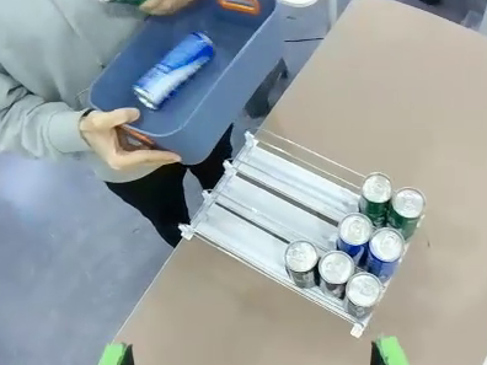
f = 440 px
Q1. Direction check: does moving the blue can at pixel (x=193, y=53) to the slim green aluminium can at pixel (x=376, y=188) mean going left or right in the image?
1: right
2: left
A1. 1

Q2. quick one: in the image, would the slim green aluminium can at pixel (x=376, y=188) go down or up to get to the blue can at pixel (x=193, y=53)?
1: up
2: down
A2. 1

